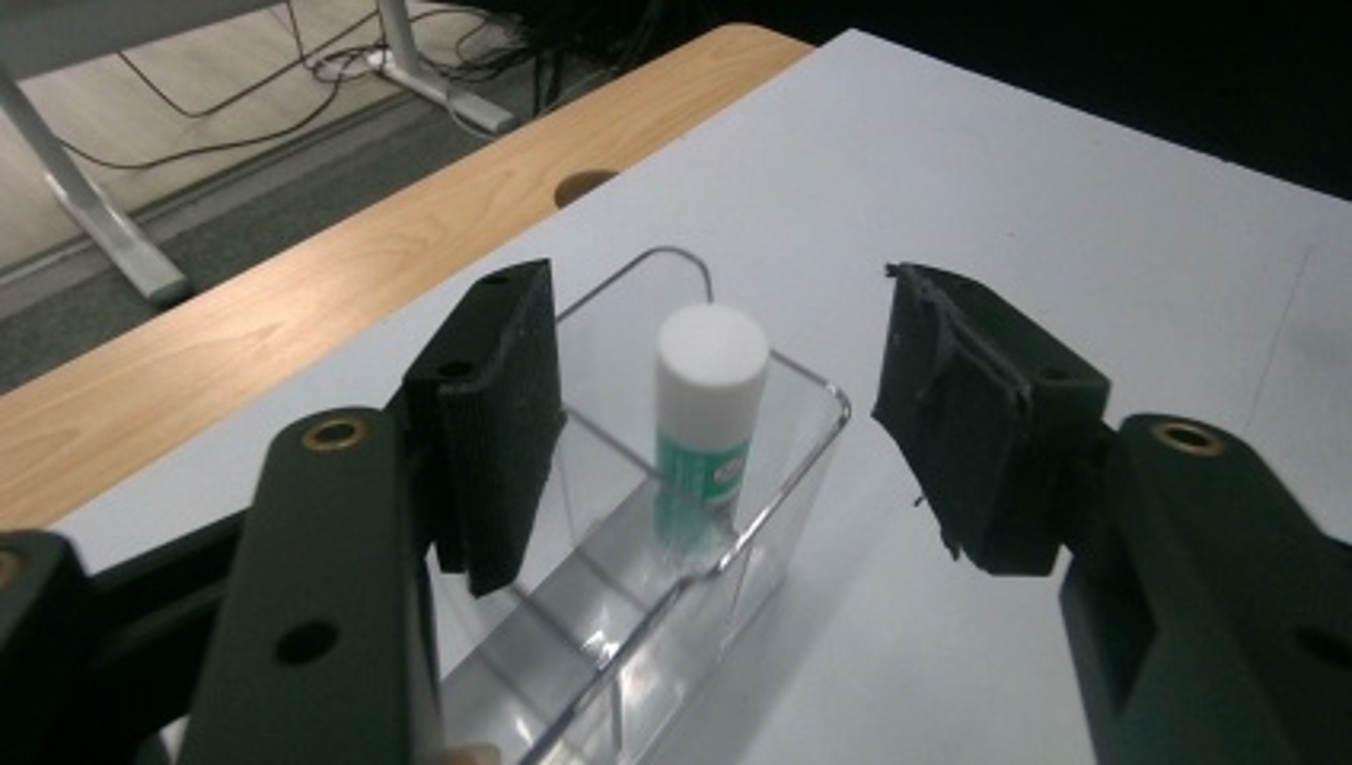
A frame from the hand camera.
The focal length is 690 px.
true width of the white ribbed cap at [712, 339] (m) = 0.02
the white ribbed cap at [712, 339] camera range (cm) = 16
